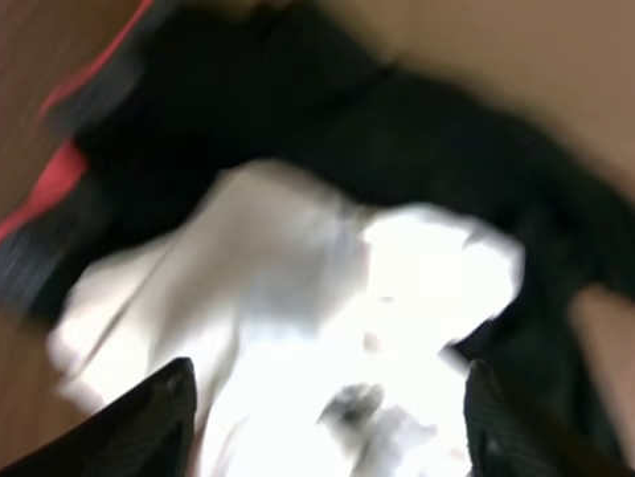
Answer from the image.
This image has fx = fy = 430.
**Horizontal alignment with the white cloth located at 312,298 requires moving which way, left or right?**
I'm going with left.

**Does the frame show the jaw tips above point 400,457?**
Yes.

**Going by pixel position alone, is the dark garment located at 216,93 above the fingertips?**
Yes.

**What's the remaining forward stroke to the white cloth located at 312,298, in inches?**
6.0 inches along the approach axis.

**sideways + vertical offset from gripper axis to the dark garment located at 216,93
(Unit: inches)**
Go 3.3 inches left and 1.4 inches up.

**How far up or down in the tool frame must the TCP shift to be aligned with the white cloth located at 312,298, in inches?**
Go 2.8 inches down.

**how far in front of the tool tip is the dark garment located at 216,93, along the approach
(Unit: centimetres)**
I'd say 25.2 centimetres.

